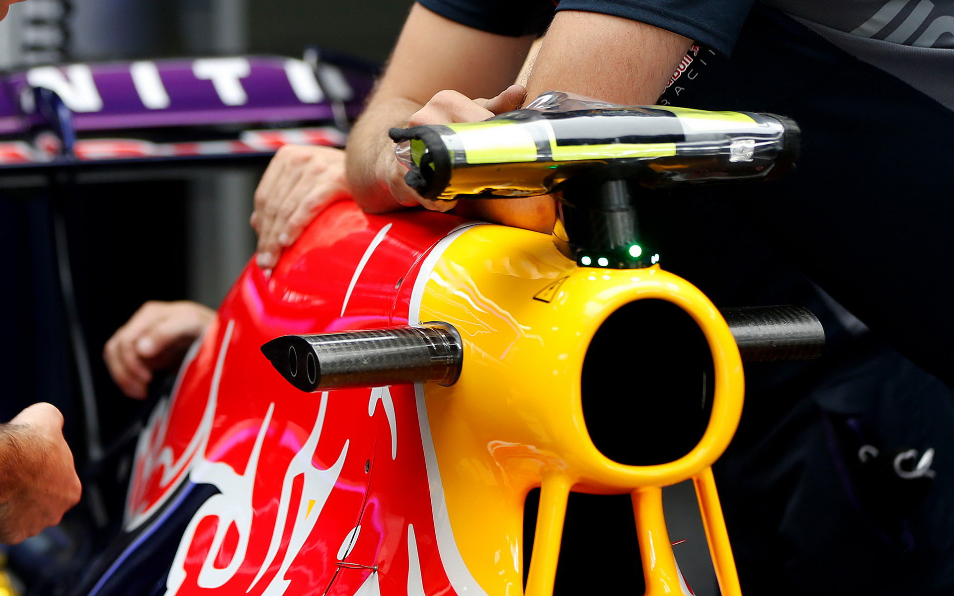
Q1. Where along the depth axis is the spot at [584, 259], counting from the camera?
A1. Roughly 1.66 m from the viewpoint.

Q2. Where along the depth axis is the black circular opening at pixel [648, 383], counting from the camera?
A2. Roughly 1.70 m from the viewpoint.

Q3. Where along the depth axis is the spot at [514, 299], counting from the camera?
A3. Roughly 1.70 m from the viewpoint.

